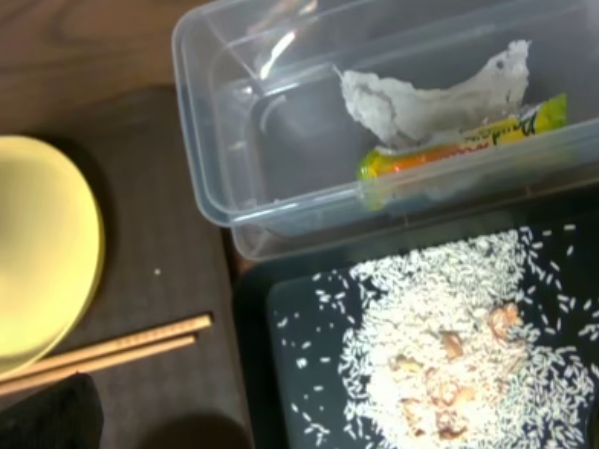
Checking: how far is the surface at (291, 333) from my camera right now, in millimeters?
341 millimeters
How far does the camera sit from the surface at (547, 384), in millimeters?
293 millimeters
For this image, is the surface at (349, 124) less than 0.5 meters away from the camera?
Yes
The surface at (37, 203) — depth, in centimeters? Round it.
41 centimeters
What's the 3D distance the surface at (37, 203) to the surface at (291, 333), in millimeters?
232 millimeters
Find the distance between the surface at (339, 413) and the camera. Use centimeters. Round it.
32 centimeters
